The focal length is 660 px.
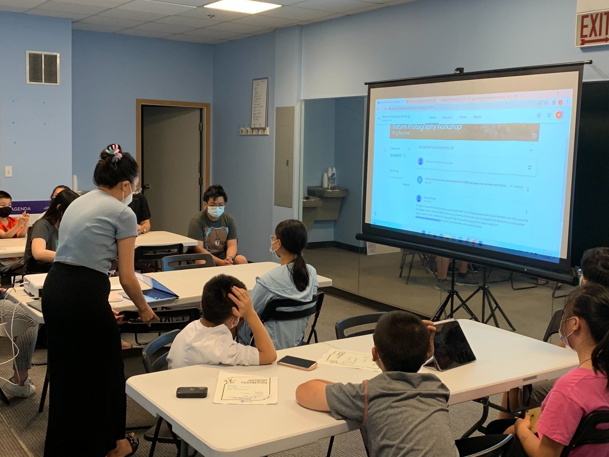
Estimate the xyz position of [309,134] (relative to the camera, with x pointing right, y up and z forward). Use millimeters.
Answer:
(59, 1064, 7388)

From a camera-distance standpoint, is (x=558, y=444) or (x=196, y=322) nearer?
(x=558, y=444)

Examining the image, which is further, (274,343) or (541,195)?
(541,195)

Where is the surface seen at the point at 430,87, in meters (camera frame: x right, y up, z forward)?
(0.93, 1.05, 4.88)

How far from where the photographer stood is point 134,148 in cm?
843

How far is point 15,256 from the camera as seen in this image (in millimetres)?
5057

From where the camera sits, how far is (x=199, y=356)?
257cm

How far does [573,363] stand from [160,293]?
2.12m

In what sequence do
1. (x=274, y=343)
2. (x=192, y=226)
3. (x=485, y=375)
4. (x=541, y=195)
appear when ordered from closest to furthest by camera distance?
(x=485, y=375) < (x=274, y=343) < (x=541, y=195) < (x=192, y=226)

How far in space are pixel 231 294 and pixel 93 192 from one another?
757 millimetres

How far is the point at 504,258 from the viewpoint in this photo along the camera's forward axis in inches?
171

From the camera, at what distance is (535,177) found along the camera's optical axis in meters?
4.16

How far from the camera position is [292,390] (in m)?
2.33

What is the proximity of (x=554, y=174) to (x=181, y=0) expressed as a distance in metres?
3.83

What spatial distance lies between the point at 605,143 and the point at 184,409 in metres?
3.18

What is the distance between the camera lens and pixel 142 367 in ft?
11.1

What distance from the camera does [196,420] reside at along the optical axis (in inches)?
80.2

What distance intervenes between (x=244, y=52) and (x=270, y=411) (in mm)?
6778

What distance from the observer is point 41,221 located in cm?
464

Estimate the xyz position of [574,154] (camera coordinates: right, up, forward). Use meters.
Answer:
(1.60, 0.44, 3.91)

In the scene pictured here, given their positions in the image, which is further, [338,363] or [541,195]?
[541,195]

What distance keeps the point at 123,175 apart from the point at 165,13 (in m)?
4.48

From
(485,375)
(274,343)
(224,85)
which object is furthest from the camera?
(224,85)
